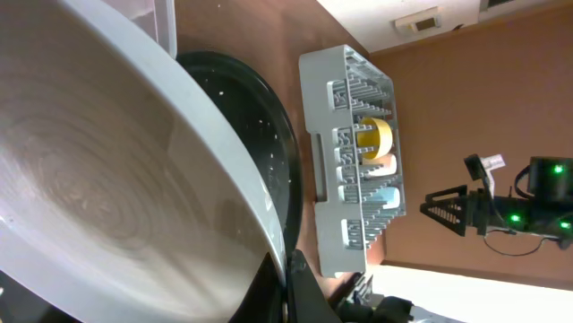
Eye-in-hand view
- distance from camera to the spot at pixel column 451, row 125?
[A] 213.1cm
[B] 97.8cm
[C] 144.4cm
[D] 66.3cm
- [B]
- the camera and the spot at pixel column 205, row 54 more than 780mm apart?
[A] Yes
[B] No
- [B]
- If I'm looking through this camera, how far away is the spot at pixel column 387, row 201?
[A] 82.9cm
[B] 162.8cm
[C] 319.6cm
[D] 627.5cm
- [A]
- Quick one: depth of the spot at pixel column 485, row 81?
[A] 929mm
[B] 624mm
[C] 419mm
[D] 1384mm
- [A]
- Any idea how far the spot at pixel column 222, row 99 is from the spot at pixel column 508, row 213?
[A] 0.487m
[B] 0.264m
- [A]
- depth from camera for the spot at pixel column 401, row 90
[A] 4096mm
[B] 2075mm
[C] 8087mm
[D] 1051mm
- [D]
